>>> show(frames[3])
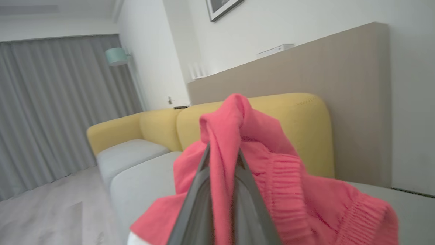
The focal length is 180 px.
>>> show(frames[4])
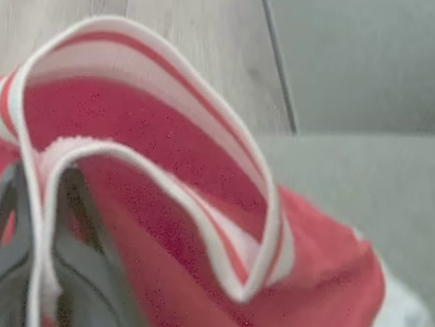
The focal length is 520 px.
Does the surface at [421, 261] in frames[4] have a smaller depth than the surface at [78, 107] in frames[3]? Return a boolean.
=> True
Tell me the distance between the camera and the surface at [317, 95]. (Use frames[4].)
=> 0.61 metres
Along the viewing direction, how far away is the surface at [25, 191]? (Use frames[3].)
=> 2.42 metres
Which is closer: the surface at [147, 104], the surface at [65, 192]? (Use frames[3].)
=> The surface at [65, 192]
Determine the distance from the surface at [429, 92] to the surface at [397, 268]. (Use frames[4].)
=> 0.27 metres
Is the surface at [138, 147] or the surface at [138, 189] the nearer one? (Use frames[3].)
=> The surface at [138, 189]
